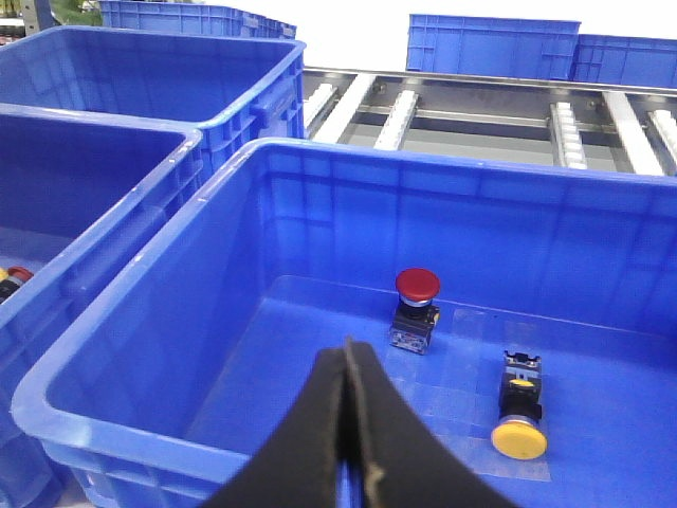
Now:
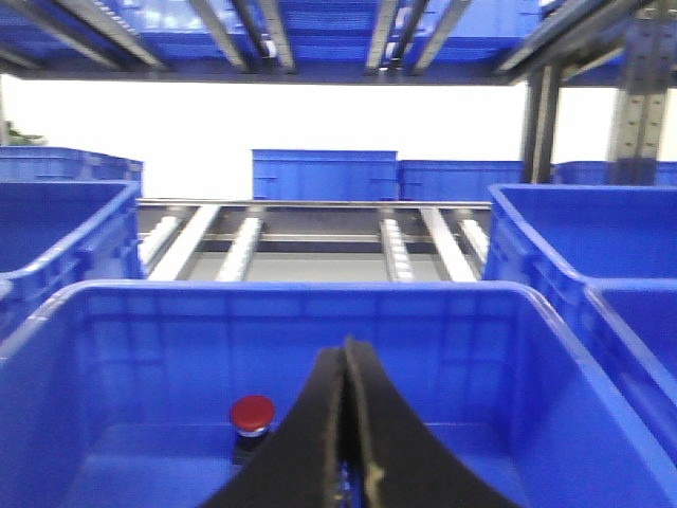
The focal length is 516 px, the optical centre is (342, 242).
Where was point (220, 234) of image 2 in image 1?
[374, 106]
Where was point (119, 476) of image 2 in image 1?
[288, 320]
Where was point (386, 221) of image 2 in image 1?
[559, 104]
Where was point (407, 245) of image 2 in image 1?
[582, 133]
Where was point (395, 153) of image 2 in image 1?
[576, 25]
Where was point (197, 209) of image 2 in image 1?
[353, 77]
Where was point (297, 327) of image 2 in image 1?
[470, 207]
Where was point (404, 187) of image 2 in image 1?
[578, 68]
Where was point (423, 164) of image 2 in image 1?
[607, 41]
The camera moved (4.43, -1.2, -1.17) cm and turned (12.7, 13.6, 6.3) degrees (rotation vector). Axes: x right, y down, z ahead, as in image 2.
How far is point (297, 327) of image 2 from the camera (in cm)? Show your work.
Same point in image 1: (470, 207)
Lens distortion: small
Corrected for the turn = (470, 207) rotated by (-12.7, -13.6, -6.3) degrees = (347, 315)
Disparity in x = 347 - 297 = 50 px
Pixels from centre = 347 - 342 = 5 px
Depth = (focal length * move right - pixels from centre * move ahead) / disparity = (516 * 4.43 - 5 * (-1.17)) / 50 = (2285.88 - (-5.85)) / 50 = 2291.73 / 50 = 45.8 cm
